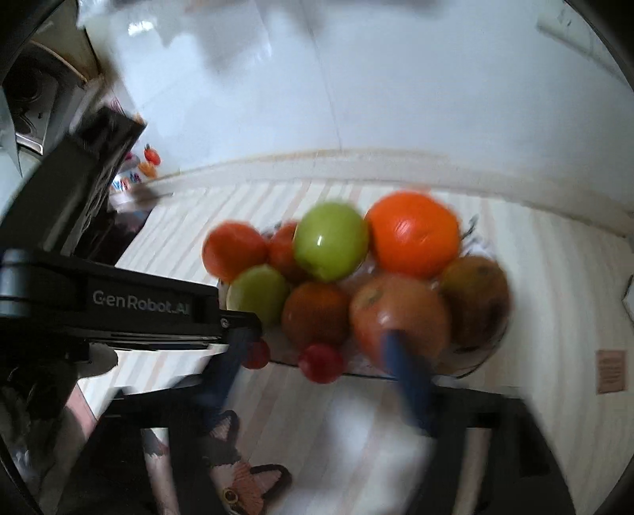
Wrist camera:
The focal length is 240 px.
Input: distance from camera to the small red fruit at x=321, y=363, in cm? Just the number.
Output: 14.5
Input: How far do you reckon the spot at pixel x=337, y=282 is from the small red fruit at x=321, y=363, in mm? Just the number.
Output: 61
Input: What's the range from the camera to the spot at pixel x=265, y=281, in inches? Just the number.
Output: 7.3
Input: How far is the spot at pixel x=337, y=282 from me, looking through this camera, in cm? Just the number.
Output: 17.9
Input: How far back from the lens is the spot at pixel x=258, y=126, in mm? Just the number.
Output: 321
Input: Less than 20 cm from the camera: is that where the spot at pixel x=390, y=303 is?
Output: yes
